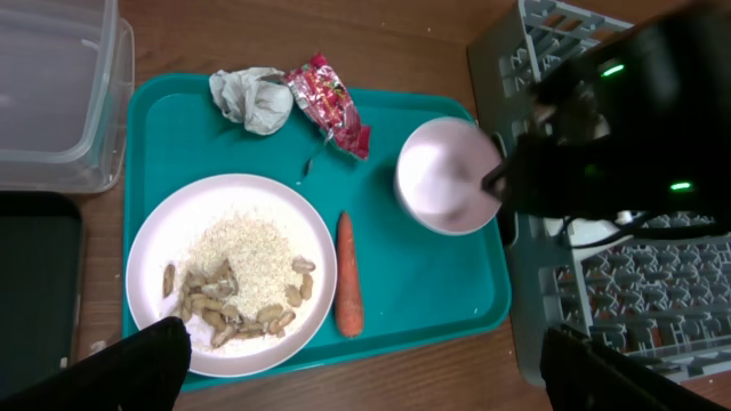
State the distance between the gripper fingertips and the white plate at (222,194). (Unit: millimetres) No need to be exact. Return JSON.
Answer:
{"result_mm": 307}
how far is the teal tray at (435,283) off the gripper centerline, left or right in millimetres? No need to be exact. Return JSON. Positive means right.
Answer:
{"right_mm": 82}
Looking at the gripper, is the white tissue at (252,101) off to its left or its right? Return JSON.
Answer:
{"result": "left"}
How much approach distance remains between the fingertips and the teal tray in millimetres? No need to be exact. Return JSON.
Answer:
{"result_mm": 285}
I'd like the distance from the camera to the white tissue at (252,101). (Unit: millimetres) No need to be exact. Return JSON.
Answer:
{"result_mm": 359}
